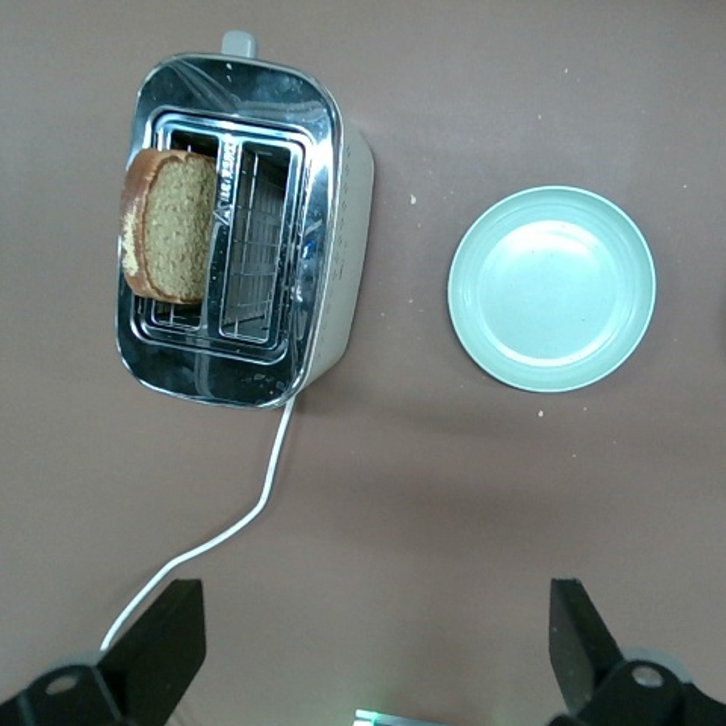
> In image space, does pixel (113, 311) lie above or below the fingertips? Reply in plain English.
Pixel (113, 311) appears above the fingertips in the photo.
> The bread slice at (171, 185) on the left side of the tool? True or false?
True.
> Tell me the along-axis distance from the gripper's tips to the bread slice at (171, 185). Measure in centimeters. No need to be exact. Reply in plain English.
Along the tool axis, the bread slice at (171, 185) sits beyond the tool tip by 24 centimeters.
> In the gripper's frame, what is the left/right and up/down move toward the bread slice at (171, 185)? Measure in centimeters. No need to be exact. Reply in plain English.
The sideways and vertical offset from the gripper's axis to the bread slice at (171, 185) is 15 centimeters left and 17 centimeters up.
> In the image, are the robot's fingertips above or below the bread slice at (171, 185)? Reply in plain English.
The robot's fingertips appear below the bread slice at (171, 185) in the image.
